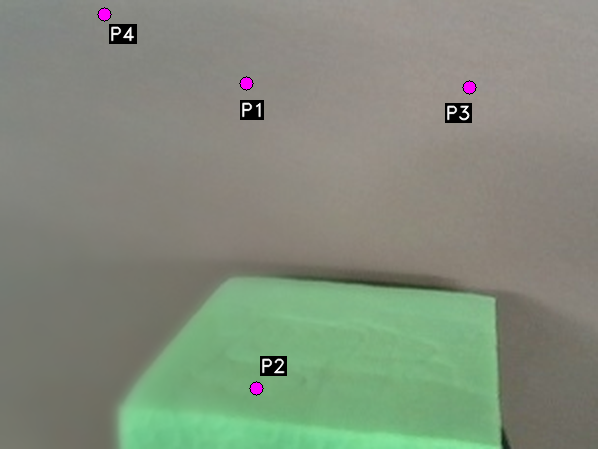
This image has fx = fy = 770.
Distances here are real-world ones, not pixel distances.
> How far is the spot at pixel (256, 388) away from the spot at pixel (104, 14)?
Around 101mm, point to point.
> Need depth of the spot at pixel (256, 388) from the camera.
I'd say 129mm.
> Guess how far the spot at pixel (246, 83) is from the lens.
About 180mm.
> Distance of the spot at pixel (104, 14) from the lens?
The camera is 182mm from the spot at pixel (104, 14).
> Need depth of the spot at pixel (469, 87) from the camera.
170mm or so.
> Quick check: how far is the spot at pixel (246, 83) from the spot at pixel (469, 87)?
About 52mm.
